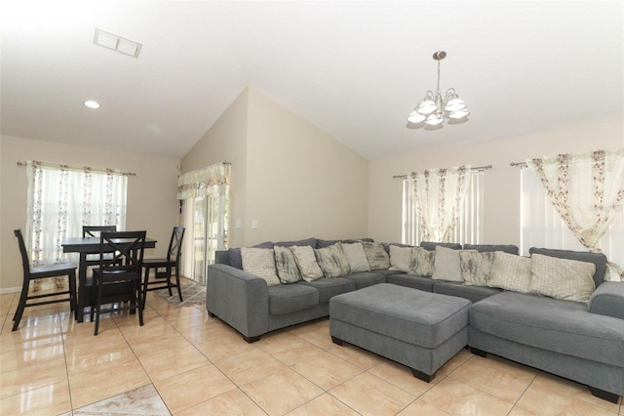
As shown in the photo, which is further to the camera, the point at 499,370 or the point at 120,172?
the point at 120,172

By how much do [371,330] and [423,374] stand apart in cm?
49

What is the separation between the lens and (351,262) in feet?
13.6

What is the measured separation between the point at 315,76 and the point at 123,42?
2011mm

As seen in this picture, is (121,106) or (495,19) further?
(121,106)

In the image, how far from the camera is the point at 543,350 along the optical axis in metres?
2.23

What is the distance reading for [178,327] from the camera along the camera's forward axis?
3.18 meters

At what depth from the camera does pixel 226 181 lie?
4188 mm

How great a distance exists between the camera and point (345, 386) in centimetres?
212

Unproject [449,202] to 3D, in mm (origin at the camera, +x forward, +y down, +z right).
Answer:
(4379, -81, 2092)

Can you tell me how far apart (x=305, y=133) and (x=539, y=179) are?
320 centimetres

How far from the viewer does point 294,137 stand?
4.39 metres

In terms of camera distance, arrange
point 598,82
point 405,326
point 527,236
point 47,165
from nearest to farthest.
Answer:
point 405,326 < point 598,82 < point 527,236 < point 47,165

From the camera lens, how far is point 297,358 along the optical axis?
2520mm

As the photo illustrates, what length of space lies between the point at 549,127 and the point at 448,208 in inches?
61.3

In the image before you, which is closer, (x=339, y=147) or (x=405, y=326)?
(x=405, y=326)

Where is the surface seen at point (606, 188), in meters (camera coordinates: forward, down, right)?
(3.19, -0.21, 3.25)

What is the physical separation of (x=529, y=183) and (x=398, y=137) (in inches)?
72.3

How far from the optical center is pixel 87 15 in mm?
2590

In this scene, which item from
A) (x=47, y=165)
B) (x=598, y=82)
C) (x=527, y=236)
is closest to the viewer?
(x=598, y=82)

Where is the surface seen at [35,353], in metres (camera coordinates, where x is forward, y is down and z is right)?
(2.52, 1.26, -2.41)

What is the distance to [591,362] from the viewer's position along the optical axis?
203 centimetres

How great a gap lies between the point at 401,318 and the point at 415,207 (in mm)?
2814
